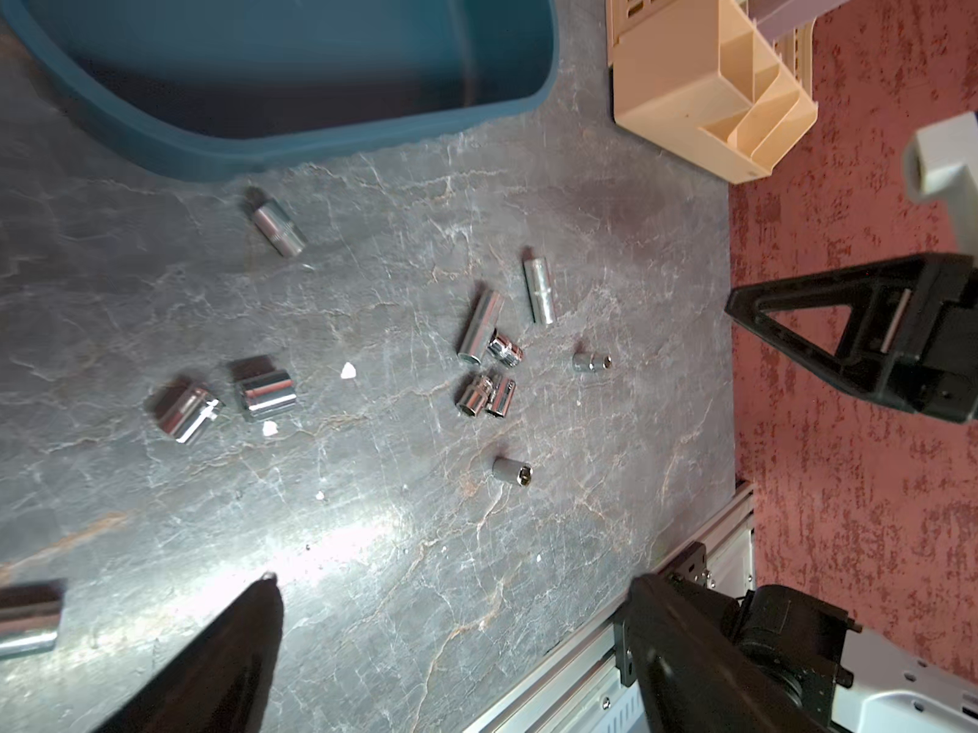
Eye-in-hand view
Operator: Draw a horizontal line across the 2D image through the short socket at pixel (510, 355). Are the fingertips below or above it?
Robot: The fingertips appear below the short socket at pixel (510, 355) in the 2D image.
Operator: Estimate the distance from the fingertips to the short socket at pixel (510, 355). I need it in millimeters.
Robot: I estimate 205 mm.
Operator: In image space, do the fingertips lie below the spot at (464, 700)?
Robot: No.
